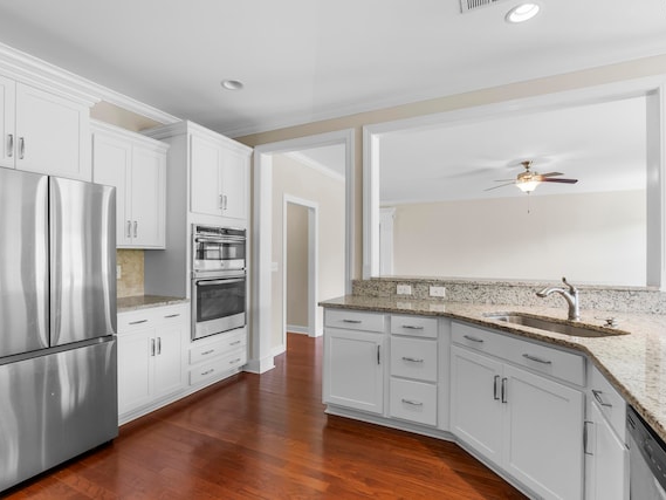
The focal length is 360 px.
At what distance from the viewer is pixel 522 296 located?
8.92 ft

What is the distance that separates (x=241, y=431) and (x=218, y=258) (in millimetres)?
1576

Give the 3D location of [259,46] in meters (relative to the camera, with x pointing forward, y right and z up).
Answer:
(2.41, -0.50, 1.37)

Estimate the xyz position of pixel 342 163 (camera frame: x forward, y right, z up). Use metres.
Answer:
(5.44, 0.13, 1.30)

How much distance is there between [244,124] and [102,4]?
1.92m

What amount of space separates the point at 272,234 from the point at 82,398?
9.00 ft

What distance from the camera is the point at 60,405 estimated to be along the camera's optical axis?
2.06m

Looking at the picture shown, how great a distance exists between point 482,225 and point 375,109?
18.6 feet

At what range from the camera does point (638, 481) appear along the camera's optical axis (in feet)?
3.46

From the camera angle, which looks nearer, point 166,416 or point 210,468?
point 210,468

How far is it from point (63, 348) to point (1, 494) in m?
0.77

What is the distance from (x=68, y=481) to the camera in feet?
6.51

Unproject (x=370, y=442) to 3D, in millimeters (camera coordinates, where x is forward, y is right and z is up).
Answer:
(2488, 254, -1318)

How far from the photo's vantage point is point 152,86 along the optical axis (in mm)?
2932

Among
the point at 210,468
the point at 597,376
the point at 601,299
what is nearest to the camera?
the point at 597,376

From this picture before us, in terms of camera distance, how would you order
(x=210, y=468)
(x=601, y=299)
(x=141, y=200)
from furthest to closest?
(x=141, y=200), (x=601, y=299), (x=210, y=468)

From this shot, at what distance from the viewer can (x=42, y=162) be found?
2.16 metres

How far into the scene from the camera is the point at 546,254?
302 inches

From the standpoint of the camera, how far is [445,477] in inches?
82.8

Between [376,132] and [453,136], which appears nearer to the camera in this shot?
[376,132]

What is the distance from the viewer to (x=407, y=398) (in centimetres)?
258

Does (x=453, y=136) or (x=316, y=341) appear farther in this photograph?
(x=316, y=341)

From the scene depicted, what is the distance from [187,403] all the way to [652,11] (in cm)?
418
